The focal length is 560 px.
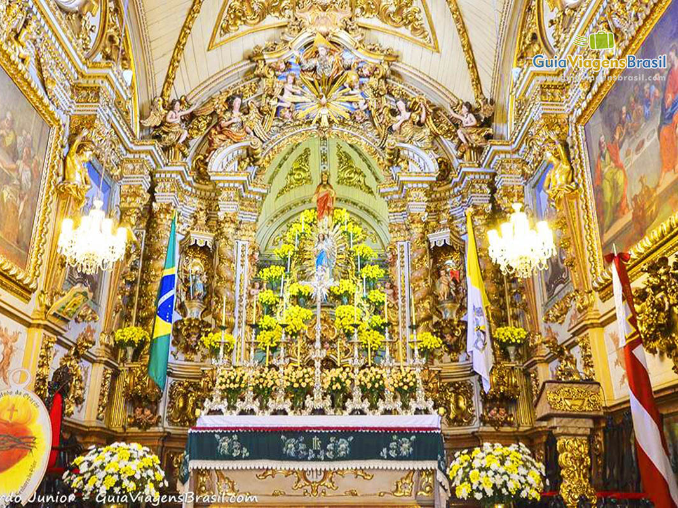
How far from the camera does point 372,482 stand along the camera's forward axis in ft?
23.7

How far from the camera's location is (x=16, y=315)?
6423 millimetres

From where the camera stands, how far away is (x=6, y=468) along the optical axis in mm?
4204

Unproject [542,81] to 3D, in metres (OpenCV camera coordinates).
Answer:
(2.89, -2.46, 8.09)

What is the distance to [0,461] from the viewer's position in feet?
13.8

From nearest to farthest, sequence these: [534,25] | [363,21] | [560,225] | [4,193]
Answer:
[4,193], [560,225], [534,25], [363,21]

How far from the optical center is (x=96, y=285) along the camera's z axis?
8819 millimetres

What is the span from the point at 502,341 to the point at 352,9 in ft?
24.6

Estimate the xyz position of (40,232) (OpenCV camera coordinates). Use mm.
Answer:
(-3769, -276, 7016)

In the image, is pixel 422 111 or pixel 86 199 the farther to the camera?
pixel 422 111

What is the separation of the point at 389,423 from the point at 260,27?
8707 millimetres

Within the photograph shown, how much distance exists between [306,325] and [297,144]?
16.9 feet

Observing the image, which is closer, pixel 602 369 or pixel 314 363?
pixel 602 369

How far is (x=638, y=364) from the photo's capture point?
4.79 metres

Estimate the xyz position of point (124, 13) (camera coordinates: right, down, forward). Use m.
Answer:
(-3.78, -4.23, 9.82)

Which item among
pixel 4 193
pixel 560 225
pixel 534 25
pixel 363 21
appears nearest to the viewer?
pixel 4 193

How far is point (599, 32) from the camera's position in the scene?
686 centimetres

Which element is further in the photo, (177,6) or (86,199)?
(177,6)

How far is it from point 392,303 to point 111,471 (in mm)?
6753

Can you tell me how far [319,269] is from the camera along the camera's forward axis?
11.3 metres

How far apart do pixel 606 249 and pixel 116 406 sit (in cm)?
749

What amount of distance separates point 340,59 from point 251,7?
2.16 meters

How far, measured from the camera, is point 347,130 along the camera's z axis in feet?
40.9
